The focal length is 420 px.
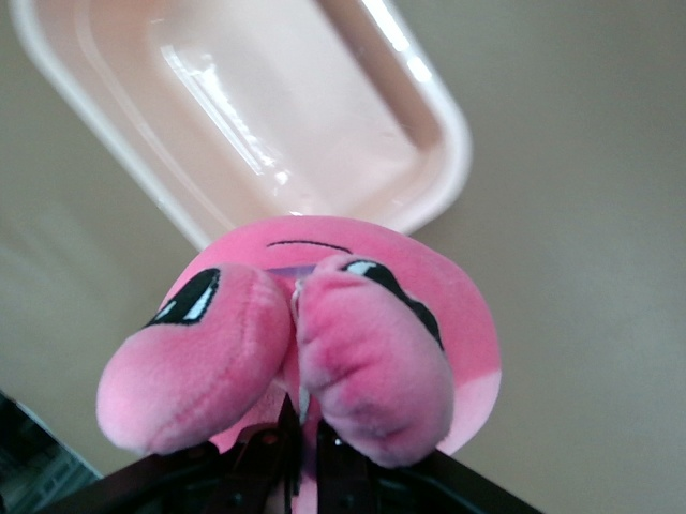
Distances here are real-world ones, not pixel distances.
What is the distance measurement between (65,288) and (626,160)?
70.2 centimetres

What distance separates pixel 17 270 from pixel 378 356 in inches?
25.70

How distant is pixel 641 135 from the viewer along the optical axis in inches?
16.41

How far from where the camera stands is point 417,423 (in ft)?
0.29

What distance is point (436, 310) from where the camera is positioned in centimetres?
13.6

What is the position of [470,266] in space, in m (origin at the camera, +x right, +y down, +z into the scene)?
(0.146, 0.009, 0.487)

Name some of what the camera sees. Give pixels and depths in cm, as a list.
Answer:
- toy (321,332): 9.6 cm

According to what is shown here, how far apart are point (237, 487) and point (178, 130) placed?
38.9cm

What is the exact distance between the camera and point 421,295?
0.14 metres

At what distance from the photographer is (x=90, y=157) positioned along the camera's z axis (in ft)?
1.61

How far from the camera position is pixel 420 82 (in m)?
0.30

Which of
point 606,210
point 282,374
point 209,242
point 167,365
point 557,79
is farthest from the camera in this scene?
point 606,210

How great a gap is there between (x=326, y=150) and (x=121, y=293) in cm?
34.3

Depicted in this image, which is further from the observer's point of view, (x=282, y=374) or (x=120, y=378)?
(x=282, y=374)

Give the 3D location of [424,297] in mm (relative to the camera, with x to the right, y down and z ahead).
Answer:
(26, 13, 135)

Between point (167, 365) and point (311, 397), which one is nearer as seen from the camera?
point (167, 365)

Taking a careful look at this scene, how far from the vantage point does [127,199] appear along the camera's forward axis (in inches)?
19.89

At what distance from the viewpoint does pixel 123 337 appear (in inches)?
22.86
